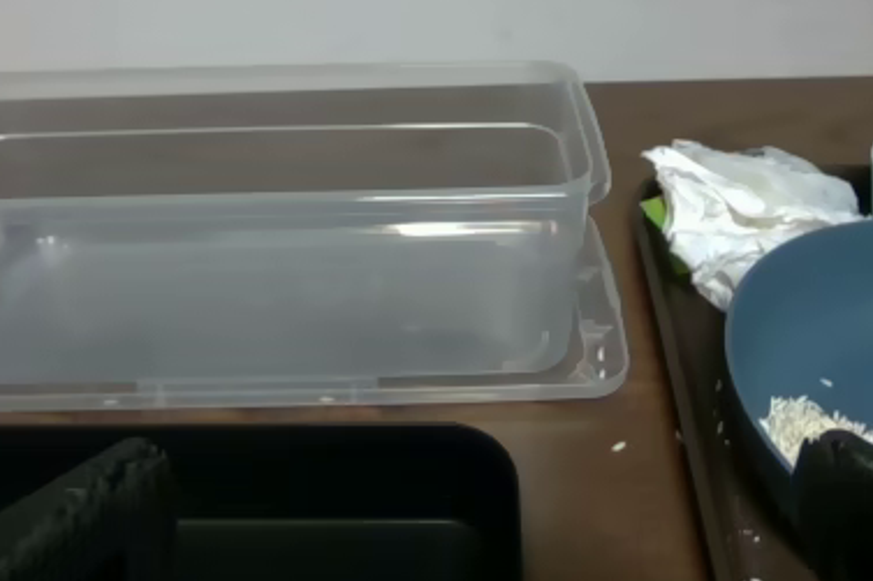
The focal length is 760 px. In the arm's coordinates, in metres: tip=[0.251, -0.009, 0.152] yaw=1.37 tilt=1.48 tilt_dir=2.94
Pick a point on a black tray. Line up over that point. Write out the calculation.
Black tray: at (313, 510)
Where the gripper would land: below the image
Gap right in the image ≈ -0.059 m
Gap up in the image ≈ 0.109 m
Image right, in the arm's axes = (cos(yaw), sin(yaw)) = (cos(1.37), sin(1.37)) = (0.199, 0.980)
Image up, in the arm's axes = (-sin(yaw), cos(yaw)) = (-0.980, 0.199)
Move = gap right × image right + gap up × image up = -0.059 × (0.199, 0.980) + 0.109 × (-0.980, 0.199) = (-0.119, -0.036) m
Target = tip + move = (0.251, -0.009) + (-0.119, -0.036) = (0.132, -0.045) m
Distance to move = √((-0.119)² + (-0.036)²) = 0.124 m
Lined up to begin with (within 0.02 m)? 0.124 ≥ 0.02, so no
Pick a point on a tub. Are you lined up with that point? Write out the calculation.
Tub: at (197, 232)
Where the gripper would land: below the image
Gap right in the image ≈ -0.105 m
Gap up in the image ≈ 0.168 m
Image right, in the arm's axes = (cos(yaw), sin(yaw)) = (cos(1.37), sin(1.37)) = (0.199, 0.980)
Image up, in the arm's axes = (-sin(yaw), cos(yaw)) = (-0.980, 0.199)
Move = gap right × image right + gap up × image up = -0.105 × (0.199, 0.980) + 0.168 × (-0.980, 0.199) = (-0.186, -0.069) m
Target = tip + move = (0.251, -0.009) + (-0.186, -0.069) = (0.065, -0.078) m
Distance to move = √((-0.186)² + (-0.069)²) = 0.198 m
Lined up (within 0.02 m)? 0.198 ≥ 0.02, so no
